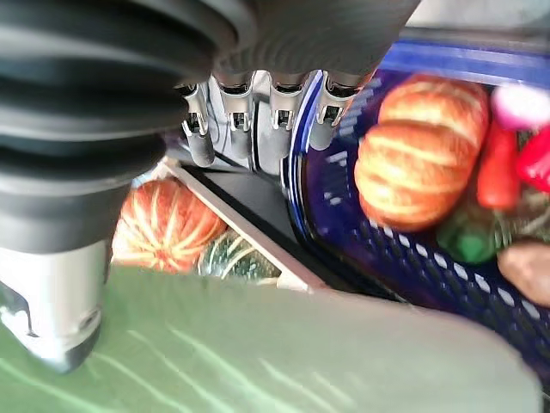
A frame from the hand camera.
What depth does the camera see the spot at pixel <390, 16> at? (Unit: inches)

About 2.8 inches.

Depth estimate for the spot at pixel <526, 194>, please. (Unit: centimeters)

About 33.2 centimeters.

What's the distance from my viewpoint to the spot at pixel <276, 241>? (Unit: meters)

About 0.451 meters.

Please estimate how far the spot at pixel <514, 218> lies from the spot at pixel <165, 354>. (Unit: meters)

About 0.442 meters.

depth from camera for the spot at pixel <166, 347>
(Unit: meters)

About 0.107 meters.

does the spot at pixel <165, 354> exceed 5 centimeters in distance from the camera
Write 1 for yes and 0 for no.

1

